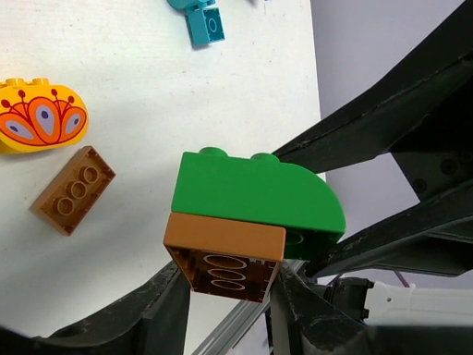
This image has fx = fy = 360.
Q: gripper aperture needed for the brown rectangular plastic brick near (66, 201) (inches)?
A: Around 1.3 inches, I'd say.
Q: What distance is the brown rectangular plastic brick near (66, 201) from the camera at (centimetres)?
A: 26.6 centimetres, roughly.
